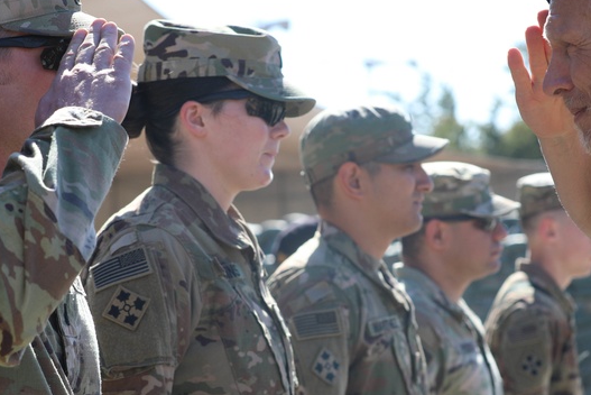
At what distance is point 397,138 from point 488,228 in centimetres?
125

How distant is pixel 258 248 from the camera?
3877 mm

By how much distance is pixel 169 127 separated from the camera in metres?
3.92

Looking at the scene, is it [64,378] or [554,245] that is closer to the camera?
[64,378]

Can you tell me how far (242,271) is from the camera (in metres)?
3.69

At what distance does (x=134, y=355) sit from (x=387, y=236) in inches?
85.0

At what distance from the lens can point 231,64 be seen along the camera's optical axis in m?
3.89

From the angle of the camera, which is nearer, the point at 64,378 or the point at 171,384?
the point at 64,378

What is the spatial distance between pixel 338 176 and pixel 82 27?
2708mm

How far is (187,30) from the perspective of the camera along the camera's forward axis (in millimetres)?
3905

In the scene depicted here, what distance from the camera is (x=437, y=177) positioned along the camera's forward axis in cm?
660

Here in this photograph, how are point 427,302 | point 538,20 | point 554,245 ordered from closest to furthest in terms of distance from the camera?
point 538,20
point 427,302
point 554,245

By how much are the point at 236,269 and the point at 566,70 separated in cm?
131

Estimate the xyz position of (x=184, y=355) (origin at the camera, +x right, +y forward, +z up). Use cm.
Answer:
(-32, 343, -46)

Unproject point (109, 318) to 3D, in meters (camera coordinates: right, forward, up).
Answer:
(-0.53, 3.36, -0.34)

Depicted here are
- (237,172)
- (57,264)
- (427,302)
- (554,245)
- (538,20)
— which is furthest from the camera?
(554,245)

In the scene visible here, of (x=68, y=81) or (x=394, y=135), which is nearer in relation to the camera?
(x=68, y=81)

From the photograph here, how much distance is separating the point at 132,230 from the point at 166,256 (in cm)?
18

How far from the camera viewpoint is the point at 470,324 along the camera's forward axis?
5927 millimetres

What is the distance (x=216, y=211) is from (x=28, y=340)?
157 cm

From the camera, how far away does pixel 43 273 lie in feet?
7.28

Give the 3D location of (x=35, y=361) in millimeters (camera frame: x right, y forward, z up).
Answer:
(-528, 2416, -334)

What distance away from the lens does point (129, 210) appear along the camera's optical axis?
3739 mm
